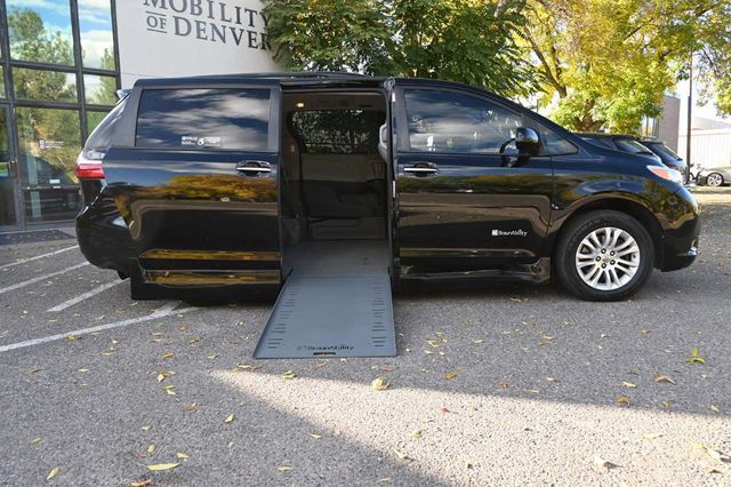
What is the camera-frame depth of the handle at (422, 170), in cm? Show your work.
Edges: (403, 169), (438, 169)
True span across the view ≈ 26.2 cm
Apparent span = 438 - 403 = 35 px
Focal length ≈ 550 px
Distance from the camera = focal length · true span / apparent span = 550 · 26.2 / 35 = 411.7 cm
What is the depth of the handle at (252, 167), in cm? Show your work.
Edges: (236, 168), (272, 168)
True span across the view ≈ 26.3 cm
Apparent span = 272 - 236 = 36 px
Distance from the camera = focal length · true span / apparent span = 550 · 26.3 / 36 = 401.8 cm
